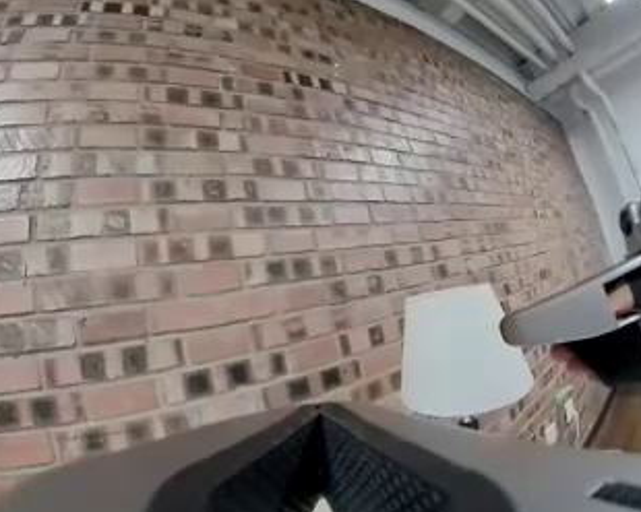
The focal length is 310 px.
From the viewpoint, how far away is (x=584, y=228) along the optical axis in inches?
76.68

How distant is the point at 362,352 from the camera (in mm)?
673

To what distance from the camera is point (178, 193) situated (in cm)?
54.4

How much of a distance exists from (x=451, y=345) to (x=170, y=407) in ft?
1.47

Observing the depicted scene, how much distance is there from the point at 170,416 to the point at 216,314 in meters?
0.19

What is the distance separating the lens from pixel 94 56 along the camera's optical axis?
0.50m

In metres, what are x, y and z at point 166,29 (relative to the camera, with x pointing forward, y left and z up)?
(0.605, 0.366, 0.553)

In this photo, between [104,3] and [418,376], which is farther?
[104,3]

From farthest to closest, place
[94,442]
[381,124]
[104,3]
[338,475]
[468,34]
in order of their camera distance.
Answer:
1. [468,34]
2. [381,124]
3. [104,3]
4. [94,442]
5. [338,475]

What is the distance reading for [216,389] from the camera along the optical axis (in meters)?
0.50

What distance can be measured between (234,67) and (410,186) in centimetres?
58.5

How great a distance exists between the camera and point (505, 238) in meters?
1.15

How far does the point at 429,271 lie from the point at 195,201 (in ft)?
2.06

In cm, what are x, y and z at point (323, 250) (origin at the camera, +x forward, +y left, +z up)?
(68.3, -0.7, 1.1)

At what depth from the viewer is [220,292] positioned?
0.55 meters

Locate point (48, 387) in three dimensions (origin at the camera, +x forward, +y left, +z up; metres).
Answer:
(0.358, 0.411, -0.203)

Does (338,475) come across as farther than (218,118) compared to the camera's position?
No

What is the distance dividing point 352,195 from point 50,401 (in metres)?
0.74

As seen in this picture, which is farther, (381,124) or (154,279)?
(381,124)

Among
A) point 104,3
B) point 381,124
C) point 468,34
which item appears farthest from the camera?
point 468,34

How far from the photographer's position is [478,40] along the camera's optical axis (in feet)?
5.81

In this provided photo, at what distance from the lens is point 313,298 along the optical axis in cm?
64.1

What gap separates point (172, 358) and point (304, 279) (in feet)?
0.98
